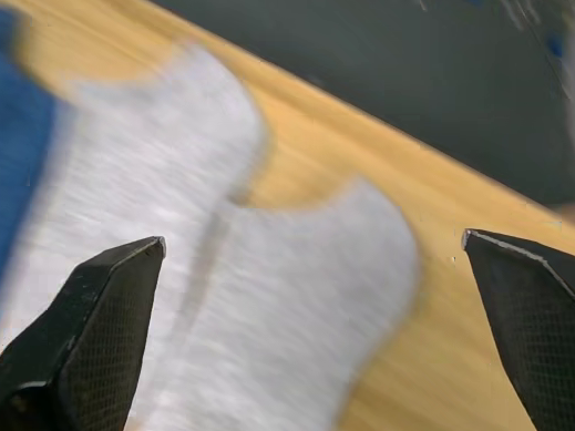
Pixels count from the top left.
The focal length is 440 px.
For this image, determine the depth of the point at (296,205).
205 mm

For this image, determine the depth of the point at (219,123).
204 mm

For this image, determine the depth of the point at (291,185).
206 mm

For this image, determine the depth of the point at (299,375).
193 mm

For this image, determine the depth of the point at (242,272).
199 mm

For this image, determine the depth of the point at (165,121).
202 mm

